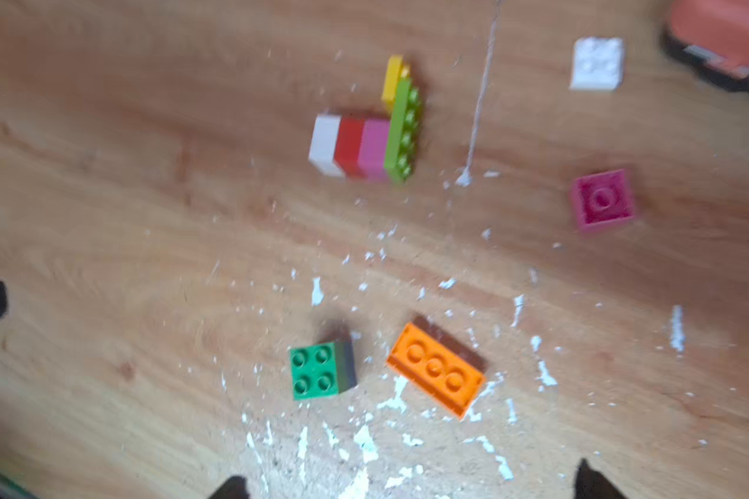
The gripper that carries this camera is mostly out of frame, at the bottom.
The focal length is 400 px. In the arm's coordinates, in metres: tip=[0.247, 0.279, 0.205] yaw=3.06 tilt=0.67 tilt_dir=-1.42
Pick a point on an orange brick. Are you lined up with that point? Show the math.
Orange brick: at (435, 367)
Where the gripper would land if lowered straight down: (463, 400)
Error right in the image: about -0.020 m
Error up in the image: about 0.019 m
Image right, in the arm's axes = (cos(yaw), sin(yaw)) = (cos(3.06), sin(3.06)) = (-0.997, 0.082)
Image up, in the arm's axes = (-sin(yaw), cos(yaw)) = (-0.082, -0.997)
Move = error right * image right + error up * image up = -0.020 * (-0.997, 0.082) + 0.019 * (-0.082, -0.997) = (0.018, -0.021) m
Target = tip + move = (0.247, 0.279) + (0.018, -0.021) = (0.265, 0.258) m
Length of the move = sqrt(0.018^2 + (-0.021)^2) = 0.028 m
Lined up (within 0.02 m)? 0.028 >= 0.02, so no
